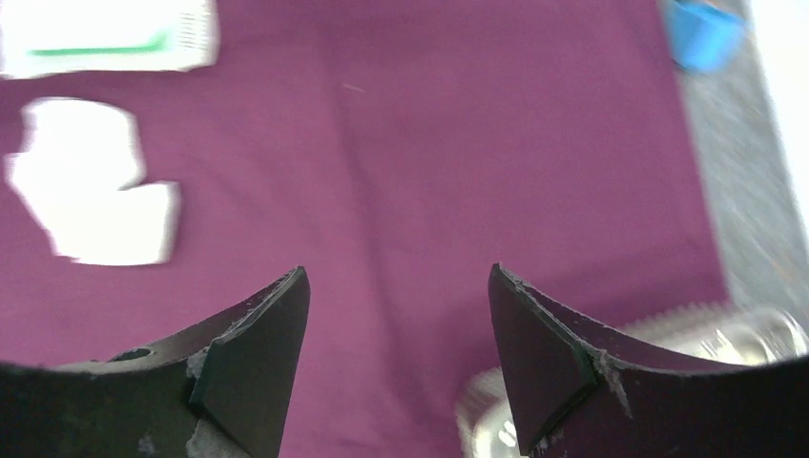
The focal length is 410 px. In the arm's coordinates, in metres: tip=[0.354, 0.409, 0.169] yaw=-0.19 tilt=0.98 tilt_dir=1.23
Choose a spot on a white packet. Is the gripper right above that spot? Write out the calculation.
White packet: pixel (66, 35)
Where the gripper would land: (356, 269)
Gap right in the image ≈ -0.190 m
Gap up in the image ≈ 0.152 m
Image right, in the arm's axes = (cos(yaw), sin(yaw)) = (cos(-0.19), sin(-0.19)) = (0.982, -0.189)
Image up, in the arm's axes = (-sin(yaw), cos(yaw)) = (0.189, 0.982)
Move = gap right * image right + gap up * image up = -0.190 * (0.982, -0.189) + 0.152 * (0.189, 0.982) = (-0.158, 0.185) m
New position = tip + move = (0.354, 0.409) + (-0.158, 0.185) = (0.196, 0.594) m
Length of the move = sqrt((-0.158)^2 + 0.185^2) = 0.243 m
Lined up (within 0.02 m)? 0.243 >= 0.02, so no
